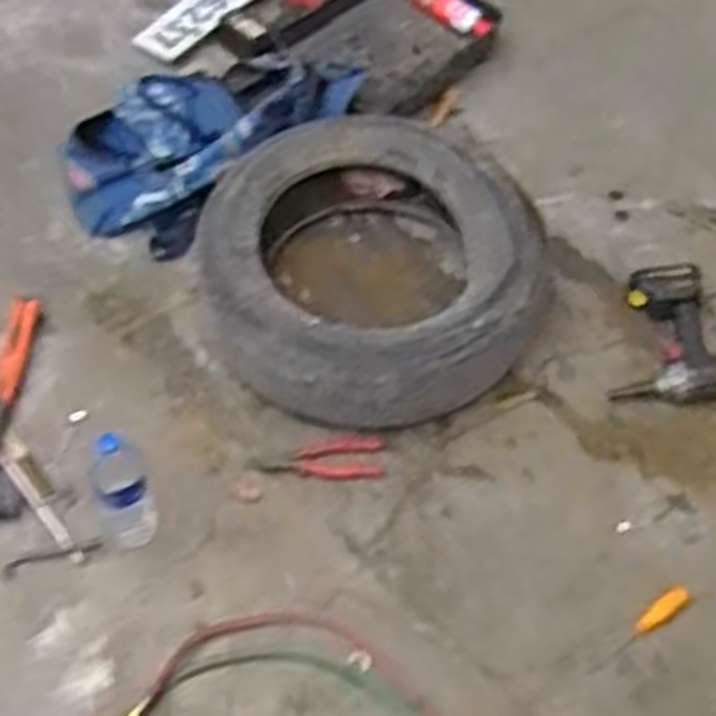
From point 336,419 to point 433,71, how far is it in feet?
2.442

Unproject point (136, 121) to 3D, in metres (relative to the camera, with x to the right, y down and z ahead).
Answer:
(-0.368, -0.394, 1.809)

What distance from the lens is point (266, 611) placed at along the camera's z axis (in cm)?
150.3

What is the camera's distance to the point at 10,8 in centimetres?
202.2

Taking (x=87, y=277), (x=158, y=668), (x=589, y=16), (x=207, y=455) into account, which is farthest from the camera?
(x=589, y=16)

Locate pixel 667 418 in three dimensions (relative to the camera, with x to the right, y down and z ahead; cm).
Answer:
(46.0, 8.8, 164.8)

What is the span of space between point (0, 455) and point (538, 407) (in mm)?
784

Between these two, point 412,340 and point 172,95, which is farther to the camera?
point 172,95

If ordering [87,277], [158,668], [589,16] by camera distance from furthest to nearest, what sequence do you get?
[589,16] → [87,277] → [158,668]

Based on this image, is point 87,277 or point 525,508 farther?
point 87,277

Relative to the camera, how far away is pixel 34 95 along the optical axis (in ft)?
6.326

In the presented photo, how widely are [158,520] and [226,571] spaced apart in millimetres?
120

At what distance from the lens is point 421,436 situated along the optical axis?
1.628 m

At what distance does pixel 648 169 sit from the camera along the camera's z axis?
1.909 metres

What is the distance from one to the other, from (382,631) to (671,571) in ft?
1.319

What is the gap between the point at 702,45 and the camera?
207.1cm

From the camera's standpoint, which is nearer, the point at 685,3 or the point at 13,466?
the point at 13,466

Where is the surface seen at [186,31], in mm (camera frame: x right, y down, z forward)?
(-320, -608, 2014)

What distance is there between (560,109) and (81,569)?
1.151 metres

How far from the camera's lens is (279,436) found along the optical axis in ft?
5.292

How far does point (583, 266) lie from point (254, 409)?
0.586 m

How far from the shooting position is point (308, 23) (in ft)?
6.527

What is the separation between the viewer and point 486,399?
5.485 feet
